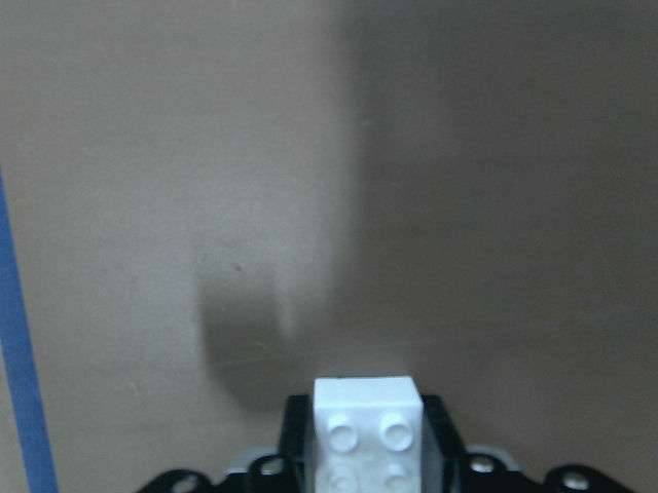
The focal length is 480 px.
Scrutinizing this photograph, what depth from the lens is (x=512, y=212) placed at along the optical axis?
0.509ft

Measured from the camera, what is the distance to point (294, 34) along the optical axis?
14.1cm

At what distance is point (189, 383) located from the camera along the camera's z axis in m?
0.168

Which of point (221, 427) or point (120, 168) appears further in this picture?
point (221, 427)

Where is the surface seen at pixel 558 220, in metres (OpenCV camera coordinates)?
(0.072, -0.008, 0.156)

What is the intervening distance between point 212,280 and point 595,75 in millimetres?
137

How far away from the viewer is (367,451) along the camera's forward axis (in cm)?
14.1

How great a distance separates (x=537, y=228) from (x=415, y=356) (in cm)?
5.9

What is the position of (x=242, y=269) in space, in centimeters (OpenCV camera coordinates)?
(-3.1, 0.8, 15.9)

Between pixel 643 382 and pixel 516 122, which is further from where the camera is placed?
pixel 643 382

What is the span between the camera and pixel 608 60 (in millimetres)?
145

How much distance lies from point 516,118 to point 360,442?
0.357 ft

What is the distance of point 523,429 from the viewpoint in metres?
0.174

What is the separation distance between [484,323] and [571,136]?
66 millimetres

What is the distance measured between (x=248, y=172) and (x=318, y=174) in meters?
0.022

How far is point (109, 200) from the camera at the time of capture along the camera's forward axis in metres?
0.152

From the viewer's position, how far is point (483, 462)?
0.359 ft

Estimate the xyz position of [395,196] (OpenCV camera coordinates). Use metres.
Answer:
(0.018, -0.015, 0.154)

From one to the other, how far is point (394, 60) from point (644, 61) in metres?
0.076

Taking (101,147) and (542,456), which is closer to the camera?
(101,147)

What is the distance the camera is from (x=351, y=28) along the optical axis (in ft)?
0.462
